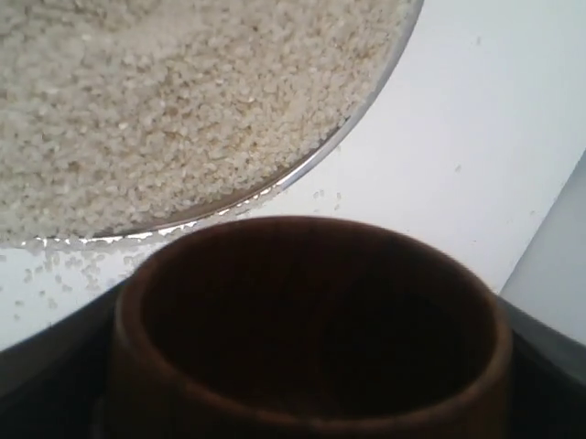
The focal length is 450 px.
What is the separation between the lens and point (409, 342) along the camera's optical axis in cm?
11.2

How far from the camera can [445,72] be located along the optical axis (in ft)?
0.87

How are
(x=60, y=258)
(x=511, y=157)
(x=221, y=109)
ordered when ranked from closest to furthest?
(x=221, y=109) < (x=60, y=258) < (x=511, y=157)

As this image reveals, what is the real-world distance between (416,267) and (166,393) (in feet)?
0.22

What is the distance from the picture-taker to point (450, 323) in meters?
0.10

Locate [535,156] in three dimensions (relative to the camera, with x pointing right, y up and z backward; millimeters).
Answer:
(192, 35, -361)

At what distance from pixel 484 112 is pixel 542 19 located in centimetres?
6.2

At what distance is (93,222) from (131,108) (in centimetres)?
5.0

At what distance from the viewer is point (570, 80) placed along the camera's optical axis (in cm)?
31.6

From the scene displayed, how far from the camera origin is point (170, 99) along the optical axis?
18.5 centimetres

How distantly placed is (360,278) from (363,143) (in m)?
0.17

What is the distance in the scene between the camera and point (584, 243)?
17.29 inches

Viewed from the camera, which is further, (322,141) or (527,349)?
(322,141)

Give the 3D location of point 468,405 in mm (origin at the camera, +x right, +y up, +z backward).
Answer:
(26, -31, -68)

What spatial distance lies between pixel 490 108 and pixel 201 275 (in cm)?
25.7

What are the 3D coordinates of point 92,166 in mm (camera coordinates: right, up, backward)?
(-83, 14, -189)

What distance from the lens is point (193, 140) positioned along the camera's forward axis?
0.20 meters

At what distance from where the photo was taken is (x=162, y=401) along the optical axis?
0.215ft

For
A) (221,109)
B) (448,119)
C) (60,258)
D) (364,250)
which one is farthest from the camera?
(448,119)

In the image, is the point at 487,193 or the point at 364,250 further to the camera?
the point at 487,193

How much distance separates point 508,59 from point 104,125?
0.23 meters

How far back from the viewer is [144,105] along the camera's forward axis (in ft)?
0.60

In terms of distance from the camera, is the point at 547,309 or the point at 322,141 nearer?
the point at 322,141
